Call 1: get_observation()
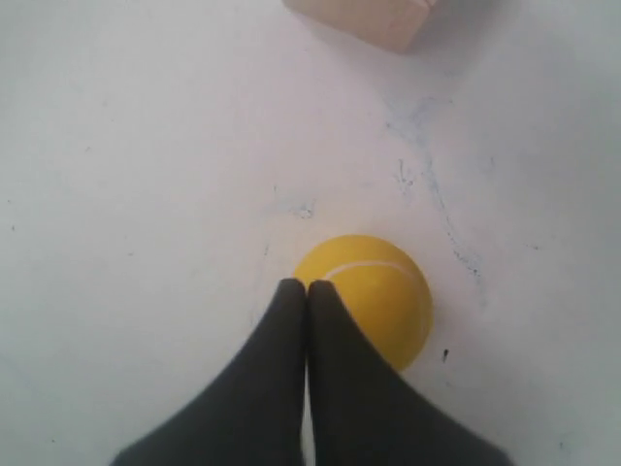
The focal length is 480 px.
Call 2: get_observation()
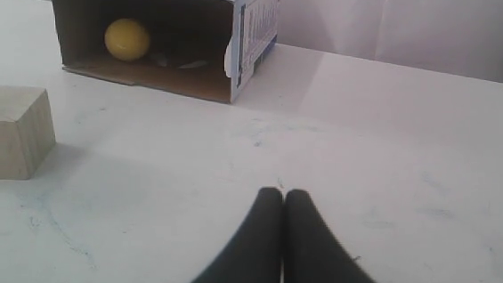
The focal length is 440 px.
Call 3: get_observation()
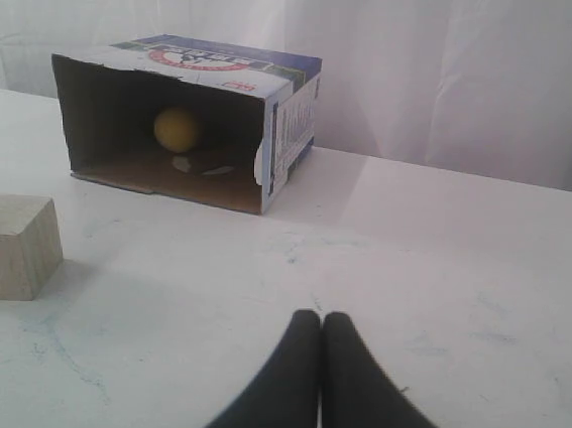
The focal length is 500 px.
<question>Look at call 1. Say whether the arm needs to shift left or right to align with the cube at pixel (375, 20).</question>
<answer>The lateral correction needed for the cube at pixel (375, 20) is to the right.</answer>
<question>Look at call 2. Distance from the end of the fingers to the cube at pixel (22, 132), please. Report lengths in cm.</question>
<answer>From the end effector fingertips to the cube at pixel (22, 132) it is 34.0 centimetres.</answer>
